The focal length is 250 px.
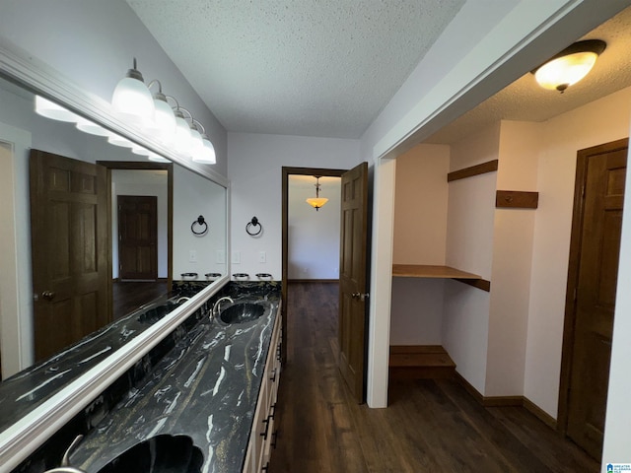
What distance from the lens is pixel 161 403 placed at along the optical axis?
1007mm

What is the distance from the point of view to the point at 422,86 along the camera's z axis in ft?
4.44

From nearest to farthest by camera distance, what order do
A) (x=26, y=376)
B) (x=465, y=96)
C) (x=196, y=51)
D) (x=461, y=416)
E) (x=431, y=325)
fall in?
(x=26, y=376) < (x=465, y=96) < (x=196, y=51) < (x=461, y=416) < (x=431, y=325)

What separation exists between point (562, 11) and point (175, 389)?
178 cm

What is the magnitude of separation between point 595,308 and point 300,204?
5279 millimetres

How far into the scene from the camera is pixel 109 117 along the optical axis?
898 millimetres

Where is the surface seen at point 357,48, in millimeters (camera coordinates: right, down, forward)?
(215, -963, 1285)

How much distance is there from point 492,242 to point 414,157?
1.18 metres

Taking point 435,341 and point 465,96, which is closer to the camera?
point 465,96

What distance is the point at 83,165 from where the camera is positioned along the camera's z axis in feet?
2.94

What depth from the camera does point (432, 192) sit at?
2785 millimetres

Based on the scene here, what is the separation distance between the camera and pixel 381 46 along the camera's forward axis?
127 centimetres

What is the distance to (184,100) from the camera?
1.55 metres

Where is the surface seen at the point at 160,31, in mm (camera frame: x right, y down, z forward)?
(-715, -946, 1153)

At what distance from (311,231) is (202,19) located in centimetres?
544

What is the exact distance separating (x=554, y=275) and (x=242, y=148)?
2976mm

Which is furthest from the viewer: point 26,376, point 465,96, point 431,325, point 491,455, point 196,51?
point 431,325

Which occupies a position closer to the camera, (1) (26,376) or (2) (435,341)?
(1) (26,376)

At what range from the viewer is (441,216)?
9.23 feet

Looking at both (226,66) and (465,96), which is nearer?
(465,96)

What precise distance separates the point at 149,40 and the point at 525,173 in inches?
109

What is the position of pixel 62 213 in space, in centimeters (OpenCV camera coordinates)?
(-83, -8, 82)

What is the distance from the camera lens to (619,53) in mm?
1247
